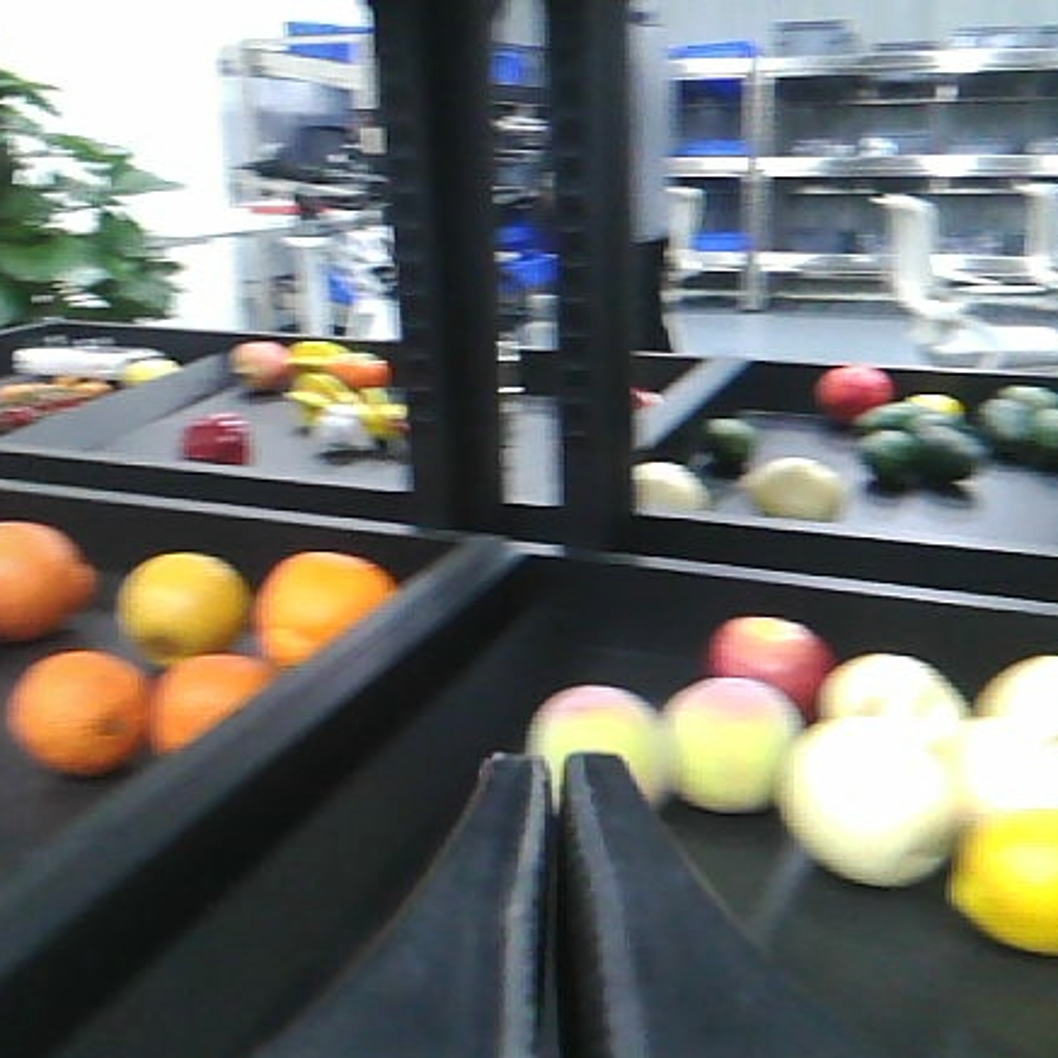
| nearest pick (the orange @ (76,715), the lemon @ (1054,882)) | the lemon |
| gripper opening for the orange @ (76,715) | 8 cm |
